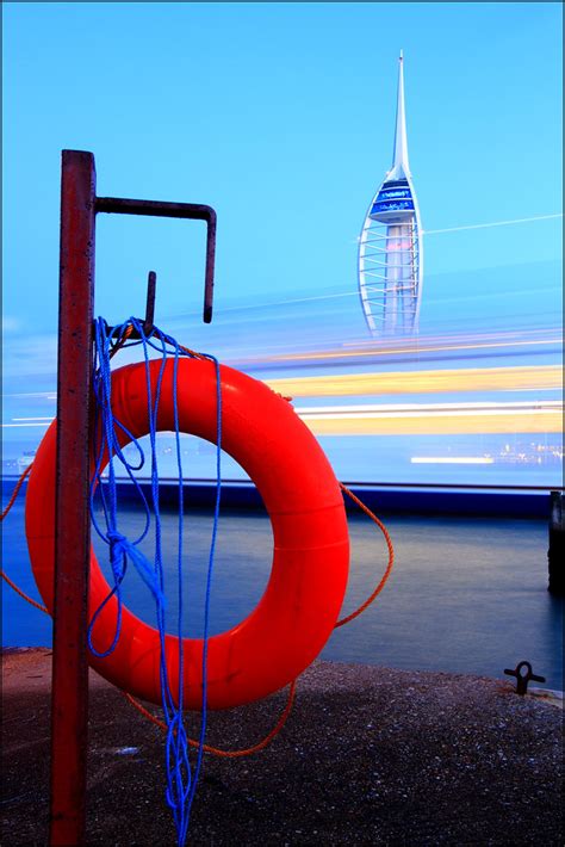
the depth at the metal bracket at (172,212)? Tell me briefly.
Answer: Maybe 8.3ft.
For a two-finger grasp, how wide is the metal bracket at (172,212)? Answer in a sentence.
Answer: I'd say 0.9ft.
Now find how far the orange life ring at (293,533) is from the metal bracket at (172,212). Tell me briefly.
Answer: Close to 2.4ft.
